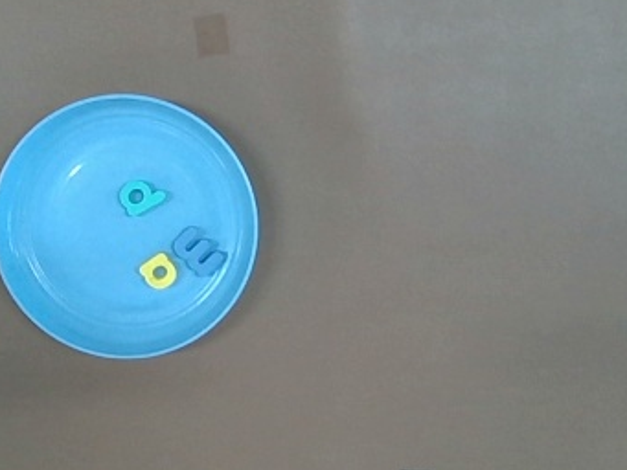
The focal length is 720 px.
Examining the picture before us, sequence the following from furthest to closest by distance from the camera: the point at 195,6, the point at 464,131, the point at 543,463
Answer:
the point at 543,463 > the point at 464,131 > the point at 195,6

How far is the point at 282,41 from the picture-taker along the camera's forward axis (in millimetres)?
535

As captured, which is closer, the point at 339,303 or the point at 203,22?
the point at 203,22

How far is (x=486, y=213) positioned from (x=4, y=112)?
0.380 metres

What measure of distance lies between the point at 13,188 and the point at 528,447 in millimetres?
456

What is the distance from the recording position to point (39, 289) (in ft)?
1.735

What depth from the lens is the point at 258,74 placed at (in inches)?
21.13

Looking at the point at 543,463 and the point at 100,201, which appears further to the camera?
the point at 543,463

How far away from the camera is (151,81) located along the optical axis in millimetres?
529

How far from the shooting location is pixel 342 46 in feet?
1.774

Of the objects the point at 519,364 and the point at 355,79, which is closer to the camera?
the point at 355,79

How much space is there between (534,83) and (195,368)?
1.123 ft

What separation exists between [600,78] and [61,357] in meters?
0.471

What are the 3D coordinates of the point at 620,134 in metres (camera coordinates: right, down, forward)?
(0.234, -0.078, 0.573)

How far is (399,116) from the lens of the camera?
55.3cm

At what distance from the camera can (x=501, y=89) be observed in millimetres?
558

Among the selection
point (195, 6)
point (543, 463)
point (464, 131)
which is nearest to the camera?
point (195, 6)

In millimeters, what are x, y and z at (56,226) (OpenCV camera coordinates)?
(-198, -6, 530)

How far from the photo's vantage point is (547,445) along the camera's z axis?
60.3 cm

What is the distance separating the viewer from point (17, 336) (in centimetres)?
54.5

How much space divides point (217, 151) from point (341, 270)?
13.5 cm

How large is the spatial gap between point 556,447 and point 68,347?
40.1cm

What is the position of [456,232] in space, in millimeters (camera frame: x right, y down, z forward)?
(110, -2, 570)
